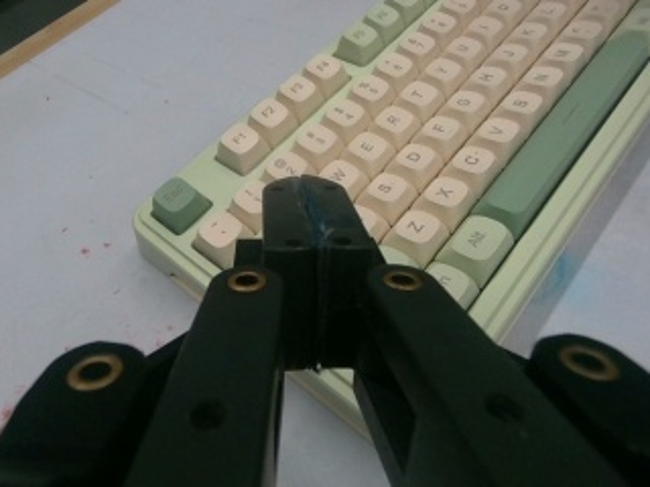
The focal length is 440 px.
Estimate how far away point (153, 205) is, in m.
0.179
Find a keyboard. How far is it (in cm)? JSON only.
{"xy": [468, 108], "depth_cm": 18.0}
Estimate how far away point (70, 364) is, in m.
0.063
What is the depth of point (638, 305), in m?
0.150
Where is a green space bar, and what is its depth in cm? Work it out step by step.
Location: (514, 197)
Edges: (551, 111), (588, 139)
Size in the image = √((588 - 551)² + (139 - 111)²) = 46 px
Physical size ≈ 1.7 cm
Depth = focal length × physical size / size in the image = 440 × 1.7 / 46 = 16.3 cm
